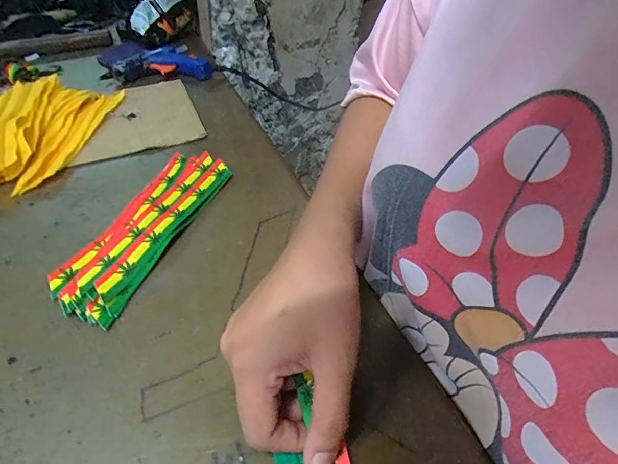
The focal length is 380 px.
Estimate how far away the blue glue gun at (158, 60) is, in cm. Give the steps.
Edge pixels: (99, 63), (207, 58)
Actual size ≈ 15.9 cm
Apparent size = √((207 - 99)² + (63 - 58)²) = 108 px
Depth = focal length · actual size / apparent size = 380 · 15.9 / 108 = 55.9 cm
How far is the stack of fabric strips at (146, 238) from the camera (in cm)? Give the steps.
Edge pixels: (65, 315), (221, 159)
Actual size ≈ 19.1 cm
Apparent size = √((221 - 65)² + (315 - 159)²) = 221 px
Depth = focal length · actual size / apparent size = 380 · 19.1 / 221 = 32.8 cm
